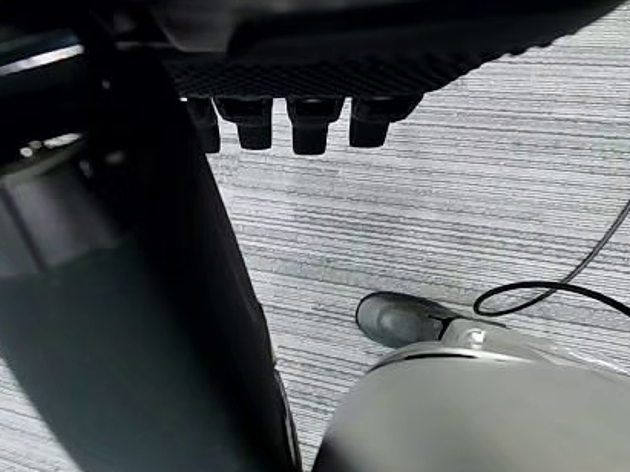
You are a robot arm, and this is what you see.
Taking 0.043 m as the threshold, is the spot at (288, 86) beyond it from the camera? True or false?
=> True
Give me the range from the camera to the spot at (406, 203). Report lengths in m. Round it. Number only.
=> 0.63
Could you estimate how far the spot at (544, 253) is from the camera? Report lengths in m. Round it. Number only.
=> 0.60
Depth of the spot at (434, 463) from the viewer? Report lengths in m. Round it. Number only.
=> 0.10
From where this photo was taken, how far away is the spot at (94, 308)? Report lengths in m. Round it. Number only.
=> 0.06
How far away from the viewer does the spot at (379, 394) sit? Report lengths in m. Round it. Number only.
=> 0.13
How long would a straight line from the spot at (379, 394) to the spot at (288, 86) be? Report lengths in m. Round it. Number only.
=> 0.09
